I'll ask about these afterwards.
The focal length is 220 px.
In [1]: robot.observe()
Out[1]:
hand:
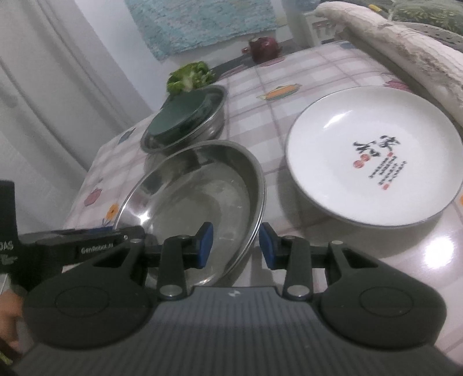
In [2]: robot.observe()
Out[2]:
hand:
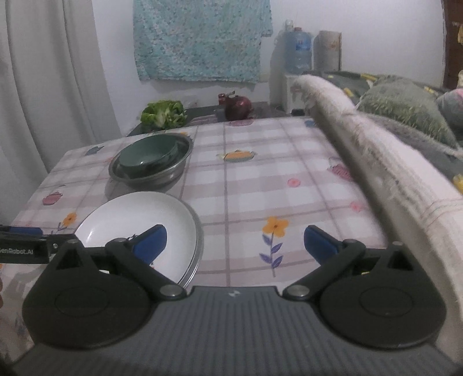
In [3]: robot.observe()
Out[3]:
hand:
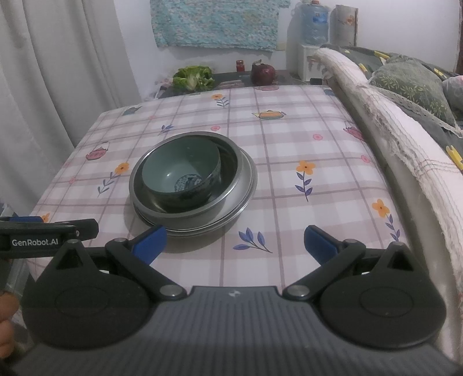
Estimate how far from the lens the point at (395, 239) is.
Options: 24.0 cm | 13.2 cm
24.0 cm
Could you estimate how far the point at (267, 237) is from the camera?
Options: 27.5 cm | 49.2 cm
27.5 cm
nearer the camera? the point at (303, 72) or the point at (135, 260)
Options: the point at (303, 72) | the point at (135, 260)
the point at (135, 260)
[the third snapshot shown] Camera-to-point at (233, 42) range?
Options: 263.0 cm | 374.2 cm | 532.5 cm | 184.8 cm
184.8 cm
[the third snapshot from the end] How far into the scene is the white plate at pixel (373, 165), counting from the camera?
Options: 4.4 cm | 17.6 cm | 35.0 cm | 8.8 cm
17.6 cm
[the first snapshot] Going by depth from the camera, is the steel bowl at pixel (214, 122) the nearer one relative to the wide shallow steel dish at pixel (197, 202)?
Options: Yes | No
No
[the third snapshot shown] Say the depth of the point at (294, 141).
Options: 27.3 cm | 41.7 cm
41.7 cm
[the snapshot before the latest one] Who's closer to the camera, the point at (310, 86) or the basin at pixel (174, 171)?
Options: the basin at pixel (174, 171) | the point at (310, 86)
the basin at pixel (174, 171)
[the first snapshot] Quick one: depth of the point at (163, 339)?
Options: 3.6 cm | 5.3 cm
3.6 cm
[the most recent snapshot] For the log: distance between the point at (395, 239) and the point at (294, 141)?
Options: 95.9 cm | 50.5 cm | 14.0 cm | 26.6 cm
26.6 cm
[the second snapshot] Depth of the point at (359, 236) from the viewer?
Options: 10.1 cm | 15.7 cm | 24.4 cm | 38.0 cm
24.4 cm
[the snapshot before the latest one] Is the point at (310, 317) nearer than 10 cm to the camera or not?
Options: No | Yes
Yes
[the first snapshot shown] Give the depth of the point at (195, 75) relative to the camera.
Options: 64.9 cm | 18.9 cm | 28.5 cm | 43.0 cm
64.9 cm
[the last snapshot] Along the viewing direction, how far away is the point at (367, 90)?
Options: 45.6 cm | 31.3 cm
45.6 cm
